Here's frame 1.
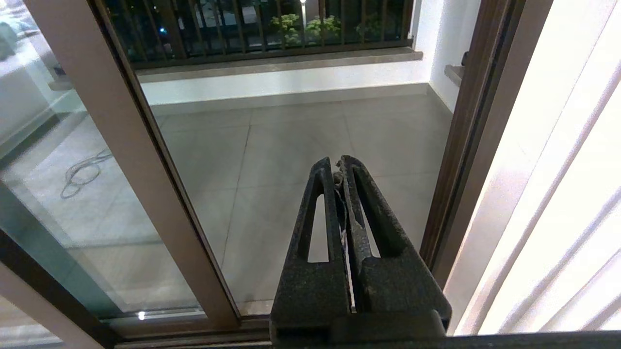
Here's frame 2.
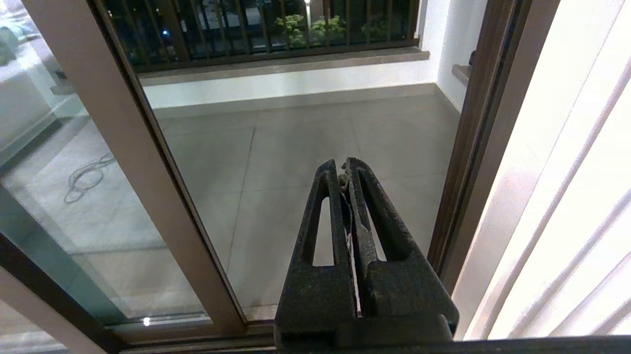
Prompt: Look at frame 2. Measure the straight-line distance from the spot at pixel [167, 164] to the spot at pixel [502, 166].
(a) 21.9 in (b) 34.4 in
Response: (a) 21.9 in

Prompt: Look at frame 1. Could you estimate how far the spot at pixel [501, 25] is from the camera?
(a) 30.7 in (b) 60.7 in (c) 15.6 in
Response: (c) 15.6 in

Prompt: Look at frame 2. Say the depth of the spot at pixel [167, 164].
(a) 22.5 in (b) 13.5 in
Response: (a) 22.5 in

